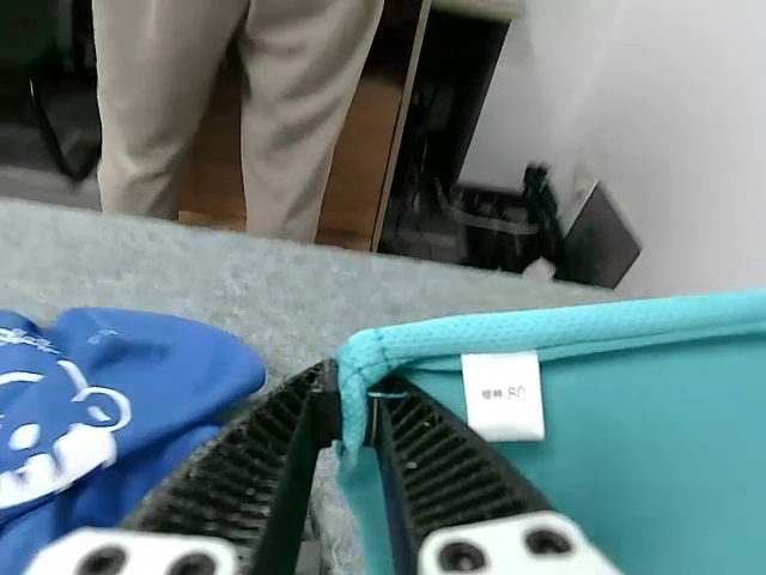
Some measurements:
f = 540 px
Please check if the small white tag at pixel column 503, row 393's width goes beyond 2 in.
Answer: No.
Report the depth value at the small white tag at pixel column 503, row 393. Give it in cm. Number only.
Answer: 12.9
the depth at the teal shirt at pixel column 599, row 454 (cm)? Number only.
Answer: 14.3
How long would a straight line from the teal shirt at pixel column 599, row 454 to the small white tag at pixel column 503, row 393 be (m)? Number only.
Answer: 0.037
